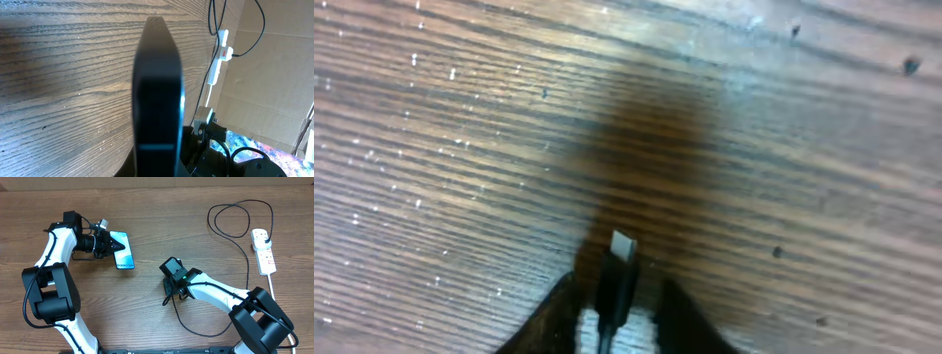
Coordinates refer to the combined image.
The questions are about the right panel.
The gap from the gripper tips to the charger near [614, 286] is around 4 millimetres.
